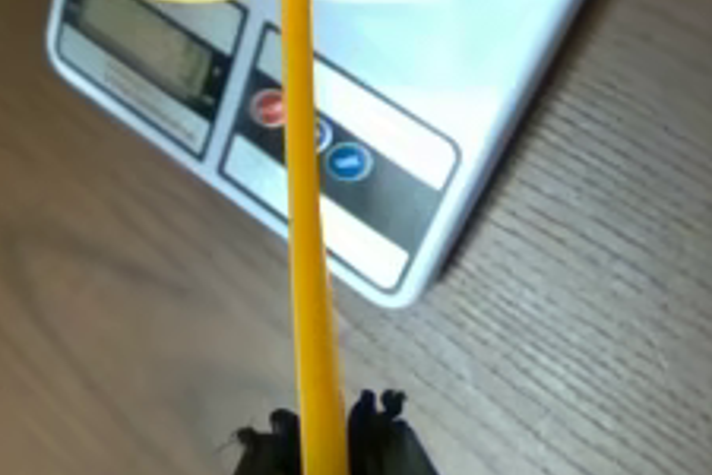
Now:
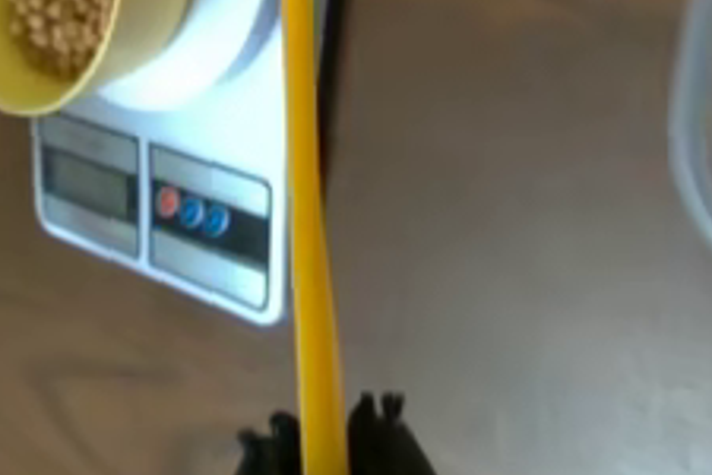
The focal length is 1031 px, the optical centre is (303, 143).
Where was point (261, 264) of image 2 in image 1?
[404, 237]
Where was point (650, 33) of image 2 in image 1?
out of view
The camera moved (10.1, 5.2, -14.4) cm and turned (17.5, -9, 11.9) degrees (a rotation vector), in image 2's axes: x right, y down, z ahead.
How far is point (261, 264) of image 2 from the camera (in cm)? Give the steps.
Match in image 1: (404, 237)
Lens distortion: small
Corrected for the turn = (404, 237) rotated by (-17.5, 9, -11.9) degrees = (641, 537)
Parallax in x = 641 - 261 = 380 px
Pixels from centre = 641 - 303 = 338 px
Depth = (focal length × move right - pixels from centre × move ahead) / parallax = (1031 × 10.1 - 338 × (-14.4)) / 380 = (10413.1 - (-4867.2)) / 380 = 15280.3 / 380 = 40.2 cm
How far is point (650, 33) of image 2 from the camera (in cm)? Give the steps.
Match in image 1: out of view, so can't triangulate
Depth by eye ≈ 31.8 cm
